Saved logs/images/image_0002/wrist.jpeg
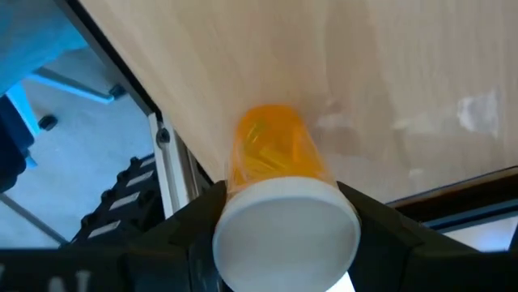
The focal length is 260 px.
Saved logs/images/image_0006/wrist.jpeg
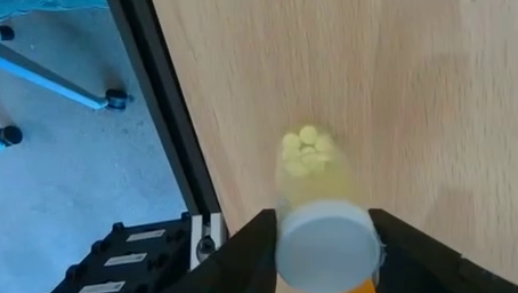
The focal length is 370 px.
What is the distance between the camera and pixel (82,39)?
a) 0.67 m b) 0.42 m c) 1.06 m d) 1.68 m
c
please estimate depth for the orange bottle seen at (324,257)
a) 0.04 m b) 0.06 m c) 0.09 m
c
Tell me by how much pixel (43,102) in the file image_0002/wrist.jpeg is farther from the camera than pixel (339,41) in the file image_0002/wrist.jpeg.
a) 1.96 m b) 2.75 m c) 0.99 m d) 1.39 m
c
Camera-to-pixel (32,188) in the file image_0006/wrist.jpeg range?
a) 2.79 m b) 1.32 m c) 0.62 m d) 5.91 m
b
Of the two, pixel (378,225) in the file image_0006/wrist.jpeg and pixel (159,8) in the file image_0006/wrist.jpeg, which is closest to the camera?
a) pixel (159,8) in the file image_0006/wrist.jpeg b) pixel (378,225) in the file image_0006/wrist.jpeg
b
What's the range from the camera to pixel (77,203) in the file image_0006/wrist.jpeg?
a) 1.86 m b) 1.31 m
b
